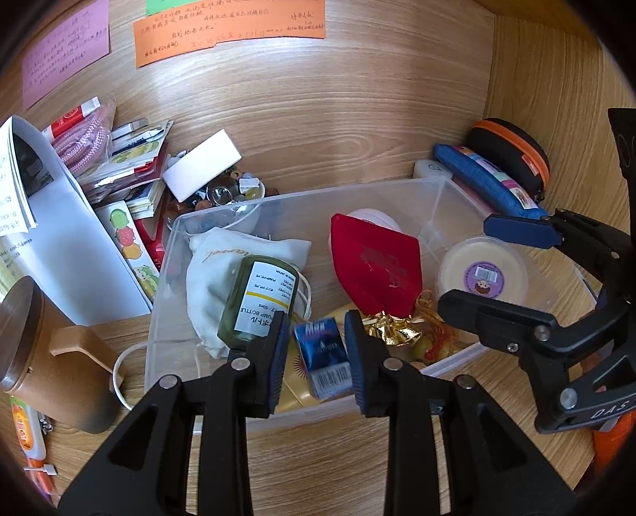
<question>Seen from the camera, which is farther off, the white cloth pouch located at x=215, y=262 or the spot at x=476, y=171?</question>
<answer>The spot at x=476, y=171.</answer>
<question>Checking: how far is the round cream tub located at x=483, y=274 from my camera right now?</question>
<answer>~13.3 cm.</answer>
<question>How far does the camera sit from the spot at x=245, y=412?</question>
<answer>~6.3 cm.</answer>
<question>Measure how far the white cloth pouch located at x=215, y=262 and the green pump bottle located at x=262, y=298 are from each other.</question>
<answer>~5.3 cm.</answer>
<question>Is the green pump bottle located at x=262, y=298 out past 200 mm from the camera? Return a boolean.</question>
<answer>False</answer>
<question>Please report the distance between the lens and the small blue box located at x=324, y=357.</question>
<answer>~13.2 cm.</answer>
